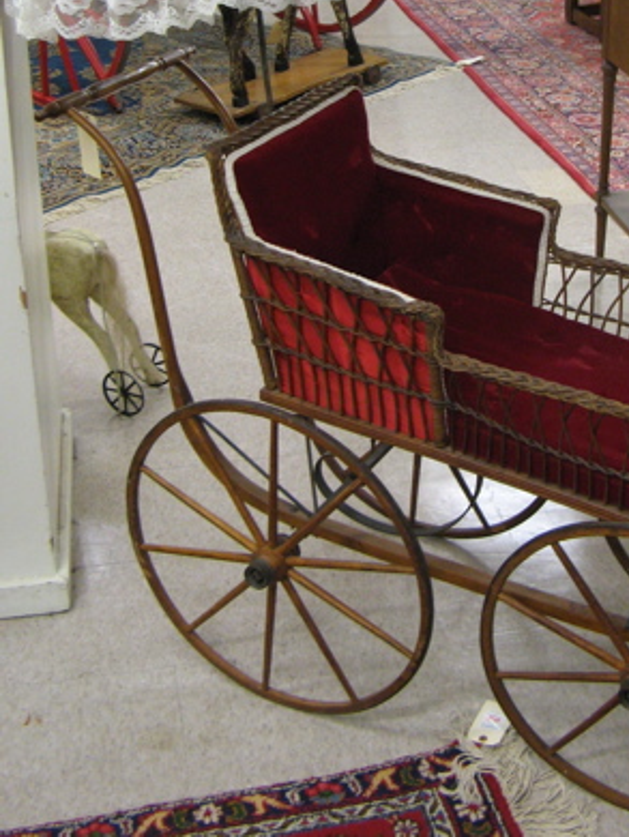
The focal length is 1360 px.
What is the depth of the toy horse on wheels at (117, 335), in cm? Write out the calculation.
Endpoints: (46, 231), (134, 416)
Real size ≈ 40.1 cm
Size in the image = √((134 − 46)² + (416 − 231)²) = 205 px
Depth = focal length × real size ÷ size in the image = 1360 × 40.1 ÷ 205 = 266.0 cm
